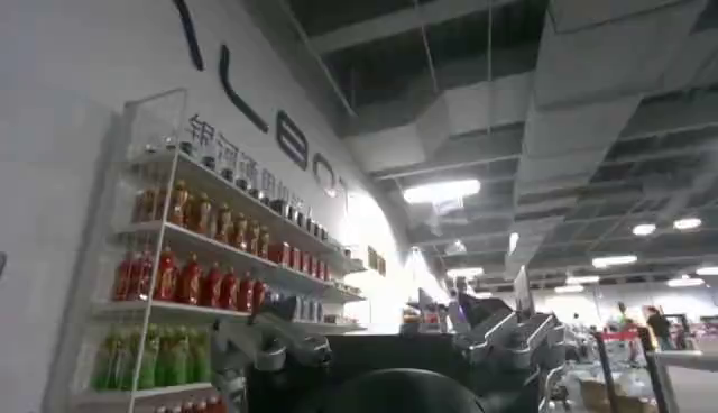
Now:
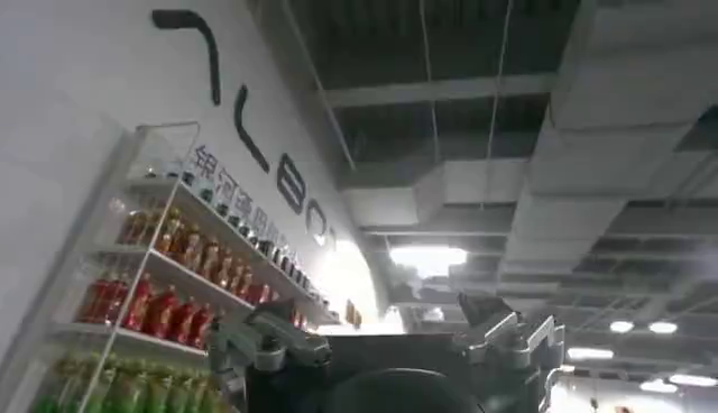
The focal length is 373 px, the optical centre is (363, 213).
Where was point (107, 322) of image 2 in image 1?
[142, 297]
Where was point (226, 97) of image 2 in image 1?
[207, 59]
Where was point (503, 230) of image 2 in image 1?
[513, 153]
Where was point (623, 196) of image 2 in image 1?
[637, 93]
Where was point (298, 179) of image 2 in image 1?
[298, 134]
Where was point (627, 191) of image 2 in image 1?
[641, 85]
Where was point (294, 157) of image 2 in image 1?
[290, 113]
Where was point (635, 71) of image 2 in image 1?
out of view
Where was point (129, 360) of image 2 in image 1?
[170, 329]
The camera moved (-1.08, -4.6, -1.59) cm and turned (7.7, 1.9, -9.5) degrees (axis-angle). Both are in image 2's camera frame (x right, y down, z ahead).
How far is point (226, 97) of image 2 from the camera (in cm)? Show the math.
Match in image 1: (207, 59)
Lens distortion: small
With the camera's turn undone = (207, 59) rotated by (-7.7, -1.9, 9.5) degrees = (223, 90)
Shift in y = 90 - 97 = -7 px, too small to triangulate
Estimated depth: about 258.8 cm
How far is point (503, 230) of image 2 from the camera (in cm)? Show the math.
Match in image 1: (513, 153)
Lens distortion: small
With the camera's turn undone = (513, 153) rotated by (-7.7, -1.9, 9.5) degrees = (501, 228)
Shift in x = 501 - 503 = -2 px, too small to triangulate
Estimated depth: about 538.0 cm
